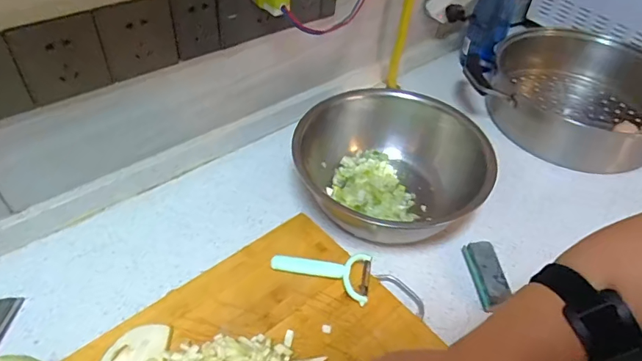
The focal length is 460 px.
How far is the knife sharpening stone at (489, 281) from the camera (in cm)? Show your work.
Edges: (469, 242), (493, 309)
True size ≈ 9.1 cm
Size in pixels = sqrt((493 - 469)^2 + (309 - 242)^2) = 71 px
Distance = focal length * true size / size in pixels = 460 * 9.1 / 71 = 59.0 cm
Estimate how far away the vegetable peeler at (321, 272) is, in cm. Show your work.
Edges: (271, 257), (368, 298)
True size ≈ 12.8 cm
Size in pixels = sqrt((368 - 271)^2 + (298 - 257)^2) = 105 px
Distance = focal length * true size / size in pixels = 460 * 12.8 / 105 = 56.1 cm
